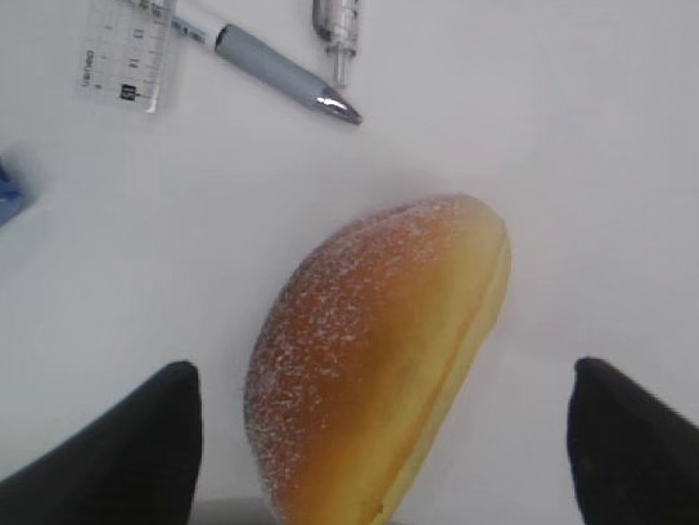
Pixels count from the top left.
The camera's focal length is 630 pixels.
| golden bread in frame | Yes |
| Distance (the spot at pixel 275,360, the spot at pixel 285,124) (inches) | 3 |
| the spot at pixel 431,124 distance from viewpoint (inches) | 9 |
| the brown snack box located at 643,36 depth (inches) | Not found |
